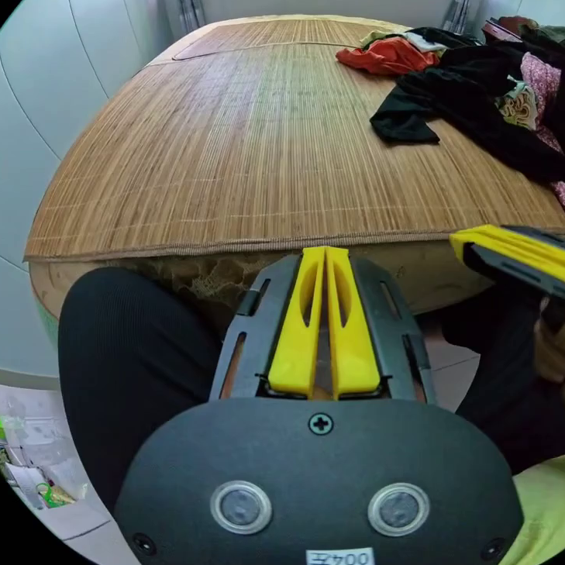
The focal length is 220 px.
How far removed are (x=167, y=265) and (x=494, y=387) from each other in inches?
18.59

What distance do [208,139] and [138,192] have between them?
0.15 meters

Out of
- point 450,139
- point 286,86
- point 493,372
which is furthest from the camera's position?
point 286,86

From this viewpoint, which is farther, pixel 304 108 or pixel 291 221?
pixel 304 108

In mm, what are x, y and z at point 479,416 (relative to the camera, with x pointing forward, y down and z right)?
(178, 190, 241)

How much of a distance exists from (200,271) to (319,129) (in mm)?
300

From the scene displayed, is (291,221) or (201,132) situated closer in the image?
(291,221)

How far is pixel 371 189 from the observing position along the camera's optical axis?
0.26m

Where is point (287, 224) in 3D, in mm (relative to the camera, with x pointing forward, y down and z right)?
(261, -71, 6)

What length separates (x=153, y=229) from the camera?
277 millimetres

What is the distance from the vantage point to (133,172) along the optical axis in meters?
0.32

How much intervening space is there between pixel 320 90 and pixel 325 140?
200 mm

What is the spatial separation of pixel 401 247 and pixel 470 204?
0.16m

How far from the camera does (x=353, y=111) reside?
32.4cm

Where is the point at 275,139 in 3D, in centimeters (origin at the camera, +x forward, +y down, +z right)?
(31.2, -23.2, -1.9)

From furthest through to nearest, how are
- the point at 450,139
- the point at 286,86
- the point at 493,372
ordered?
the point at 286,86
the point at 450,139
the point at 493,372

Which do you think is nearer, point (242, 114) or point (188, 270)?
point (188, 270)

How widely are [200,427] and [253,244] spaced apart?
22.3cm

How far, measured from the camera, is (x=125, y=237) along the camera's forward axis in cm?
27.9

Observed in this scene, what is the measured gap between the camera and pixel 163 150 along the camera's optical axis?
1.090 ft

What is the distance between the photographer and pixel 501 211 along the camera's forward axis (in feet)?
0.75

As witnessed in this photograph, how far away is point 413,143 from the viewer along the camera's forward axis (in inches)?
11.25

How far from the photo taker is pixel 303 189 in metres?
0.28
